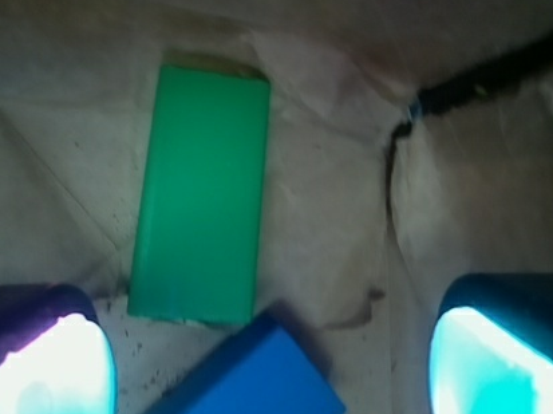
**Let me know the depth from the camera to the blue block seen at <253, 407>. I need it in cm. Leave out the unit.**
10.6

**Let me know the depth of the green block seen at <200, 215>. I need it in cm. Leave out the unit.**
11.1

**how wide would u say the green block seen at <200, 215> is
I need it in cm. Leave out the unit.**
3.0

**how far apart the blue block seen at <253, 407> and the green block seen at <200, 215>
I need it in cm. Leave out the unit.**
4.9

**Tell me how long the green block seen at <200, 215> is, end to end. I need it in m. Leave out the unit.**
0.063

